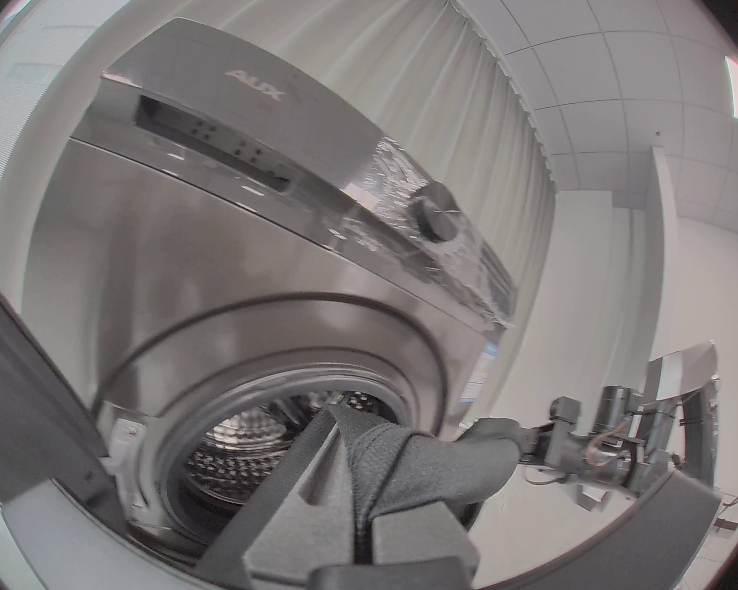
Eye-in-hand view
Could you tell me how far apart the surface at x=245, y=254 and the surface at x=216, y=296 really are? Spell it out.
Answer: three centimetres
The surface at x=290, y=112: more than 6.6 centimetres from the lens or not? (yes/no)
Answer: yes
How far from the surface at x=457, y=281 is the surface at x=290, y=112? Spell it out.
Answer: twenty-three centimetres
Which is closer to the camera if you compare the surface at x=499, y=116 and the surface at x=245, y=254?
Answer: the surface at x=245, y=254
Please report the distance between the lens and the surface at x=482, y=206. Spell it out.
Answer: one hundred twenty centimetres
Guess how far the surface at x=289, y=292 is from the lens. Spell it out.
Answer: sixteen centimetres
distance camera the surface at x=216, y=296
Spell it out.
Answer: thirteen centimetres
What's the range from the camera to the surface at x=457, y=281? Spell it out.
Answer: twenty-five centimetres
